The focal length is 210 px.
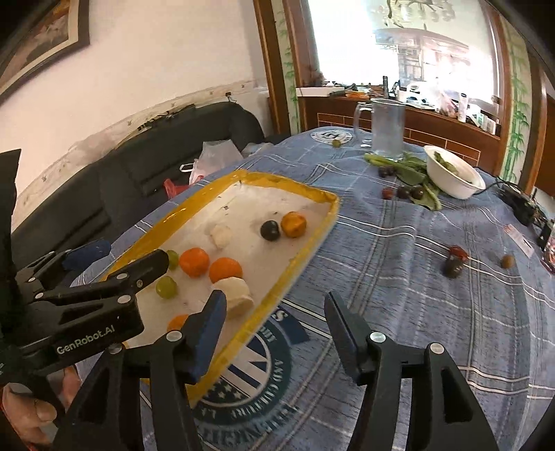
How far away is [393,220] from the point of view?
0.869 feet

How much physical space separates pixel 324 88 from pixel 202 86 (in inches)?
31.17

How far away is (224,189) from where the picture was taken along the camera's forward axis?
1.113 feet

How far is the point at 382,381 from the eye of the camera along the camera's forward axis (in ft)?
0.16

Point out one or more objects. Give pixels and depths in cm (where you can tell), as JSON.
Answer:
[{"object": "white bowl", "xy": [451, 173], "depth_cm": 25.4}, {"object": "yellow-rimmed white tray", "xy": [305, 253], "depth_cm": 21.1}, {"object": "glass jug", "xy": [387, 128]}, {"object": "dark plum", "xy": [270, 230], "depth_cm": 26.6}, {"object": "small brown fruit", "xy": [507, 260]}]

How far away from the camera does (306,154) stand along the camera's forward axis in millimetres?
476

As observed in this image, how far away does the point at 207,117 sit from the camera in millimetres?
1041

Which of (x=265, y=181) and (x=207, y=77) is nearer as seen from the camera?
(x=265, y=181)

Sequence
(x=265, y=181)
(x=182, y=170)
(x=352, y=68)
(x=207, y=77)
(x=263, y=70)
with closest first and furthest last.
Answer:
(x=265, y=181), (x=182, y=170), (x=352, y=68), (x=207, y=77), (x=263, y=70)

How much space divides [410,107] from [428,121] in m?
0.11

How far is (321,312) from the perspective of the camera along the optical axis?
0.630 ft

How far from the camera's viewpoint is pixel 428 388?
4.3 cm

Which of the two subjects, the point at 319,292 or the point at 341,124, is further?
the point at 341,124

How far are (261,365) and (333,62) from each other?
160.4cm

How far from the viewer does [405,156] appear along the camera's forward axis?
40.1 cm

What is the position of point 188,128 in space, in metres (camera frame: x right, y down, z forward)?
(-0.469, -0.600, 0.978)

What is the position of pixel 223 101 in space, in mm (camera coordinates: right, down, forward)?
(-336, -913, 1165)

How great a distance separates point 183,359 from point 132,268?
0.07 m
